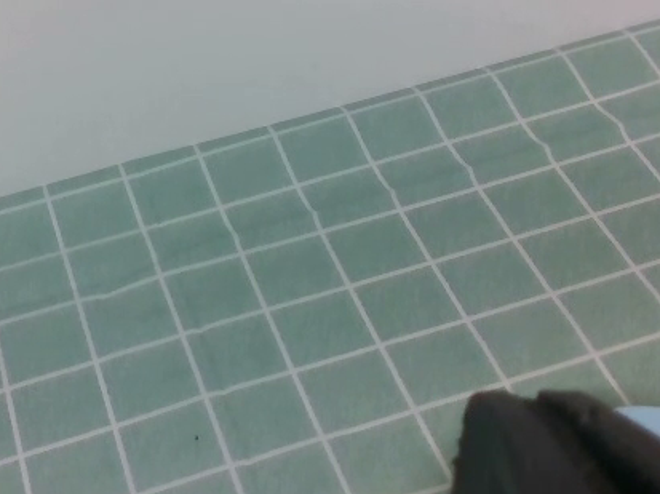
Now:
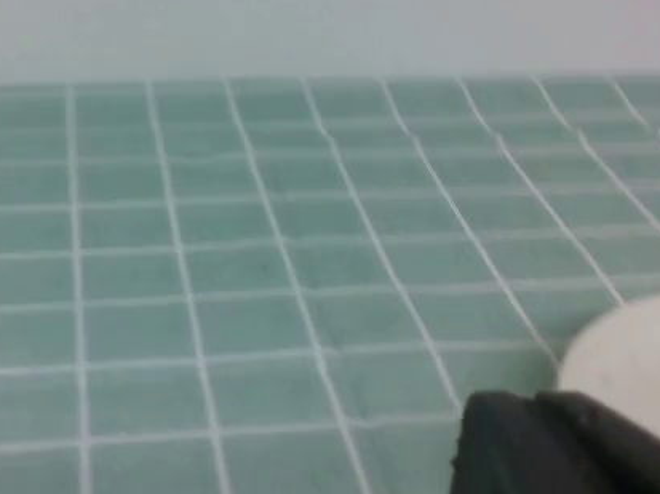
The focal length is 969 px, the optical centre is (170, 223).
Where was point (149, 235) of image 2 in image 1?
[84, 417]
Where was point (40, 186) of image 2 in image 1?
out of view
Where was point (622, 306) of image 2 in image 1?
hidden
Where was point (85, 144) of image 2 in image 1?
out of view
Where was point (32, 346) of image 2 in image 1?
out of view
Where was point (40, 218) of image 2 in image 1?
out of view
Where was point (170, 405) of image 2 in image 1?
out of view
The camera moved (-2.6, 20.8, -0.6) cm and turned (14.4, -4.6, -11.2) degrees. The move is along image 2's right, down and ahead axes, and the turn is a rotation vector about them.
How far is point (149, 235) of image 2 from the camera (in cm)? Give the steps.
Same point in image 1: (84, 417)
Lens distortion: small
With the camera's turn undone = (84, 417) rotated by (-14.4, 4.6, 11.2) degrees = (94, 671)
Parallax in y = 671 - 235 = 436 px
Pixels from centre = 671 - 223 = 448 px
Depth = (focal length · move down - pixels from centre · move ahead) / parallax = (969 · 20.8 - 448 · (-0.6)) / 436 = (20155.2 - (-268.8)) / 436 = 20424 / 436 = 46.8 cm
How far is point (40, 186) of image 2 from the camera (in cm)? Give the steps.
Same point in image 1: out of view, so can't triangulate
Depth by eye ≈ 50.8 cm
